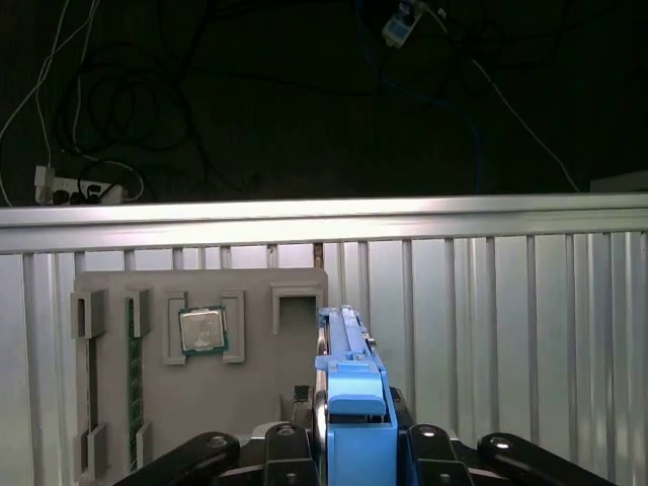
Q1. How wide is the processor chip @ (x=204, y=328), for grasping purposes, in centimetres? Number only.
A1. 3.6

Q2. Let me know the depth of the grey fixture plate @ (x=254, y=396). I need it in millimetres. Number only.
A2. 338

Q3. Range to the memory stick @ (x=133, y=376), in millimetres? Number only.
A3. 310

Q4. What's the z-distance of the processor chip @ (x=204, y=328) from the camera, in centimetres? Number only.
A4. 32.1

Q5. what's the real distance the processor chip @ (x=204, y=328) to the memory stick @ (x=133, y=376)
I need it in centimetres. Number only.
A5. 6.4

